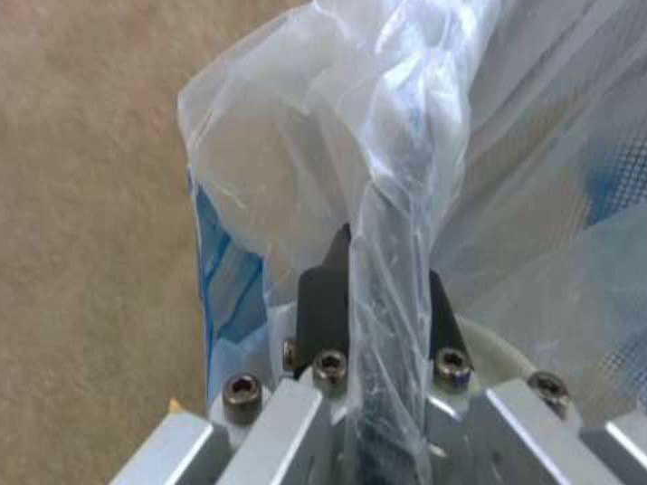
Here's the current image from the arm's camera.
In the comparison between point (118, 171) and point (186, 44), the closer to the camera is point (118, 171).
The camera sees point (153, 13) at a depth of 479 mm.
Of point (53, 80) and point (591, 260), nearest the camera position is point (591, 260).
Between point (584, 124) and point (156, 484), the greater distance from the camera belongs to point (584, 124).
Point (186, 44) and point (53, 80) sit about 135 mm from each other.
